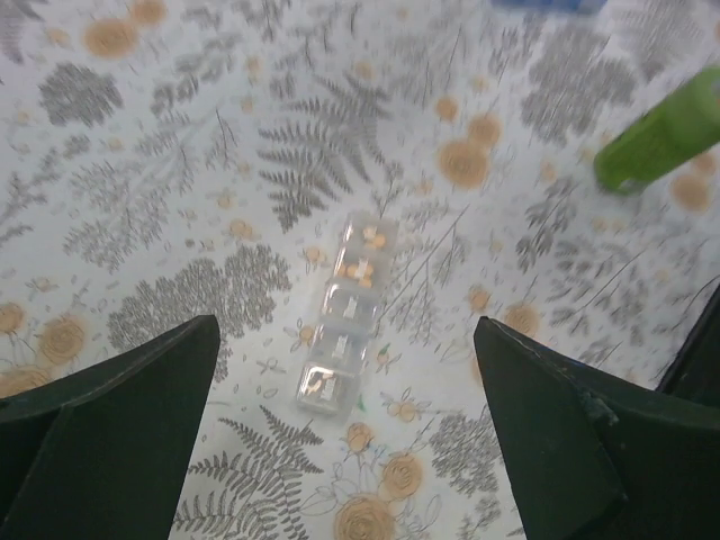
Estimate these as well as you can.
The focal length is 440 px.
The axial distance from the jaws to the small green bottle seen at (681, 126) is 20 centimeters.
The side of the gripper that the small green bottle seen at (681, 126) is on is the right.
